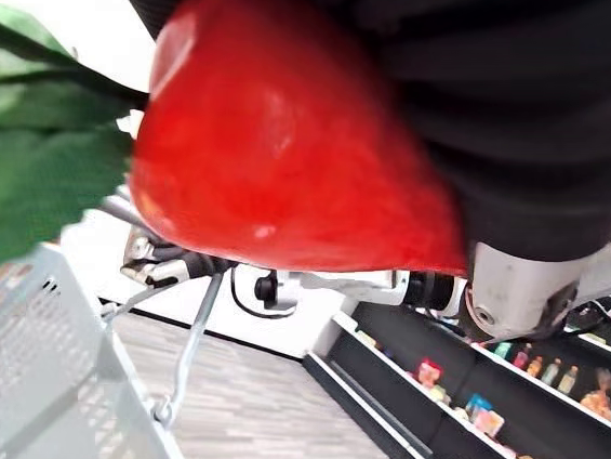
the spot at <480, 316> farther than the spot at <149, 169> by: 0.047 meters
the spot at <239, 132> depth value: 0.065 meters
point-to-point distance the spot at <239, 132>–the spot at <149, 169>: 0.020 meters
